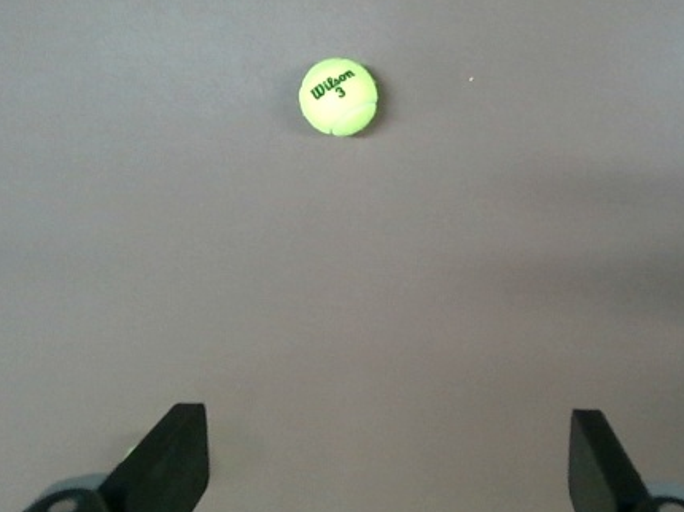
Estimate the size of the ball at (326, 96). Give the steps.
Real size ≈ 6.8 cm
Endpoints: (299, 96), (377, 96)
Apparent size = 377 - 299 = 78 px
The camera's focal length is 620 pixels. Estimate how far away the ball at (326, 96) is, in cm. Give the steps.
Depth = focal length · real size / apparent size = 620 · 6.8 / 78 = 54.1 cm
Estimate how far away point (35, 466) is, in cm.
66.0
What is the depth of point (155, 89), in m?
0.589
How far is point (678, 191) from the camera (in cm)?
60.2
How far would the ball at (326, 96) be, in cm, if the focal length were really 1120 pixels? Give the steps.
Depth = focal length · real size / apparent size = 1120 · 6.8 / 78 = 97.6 cm
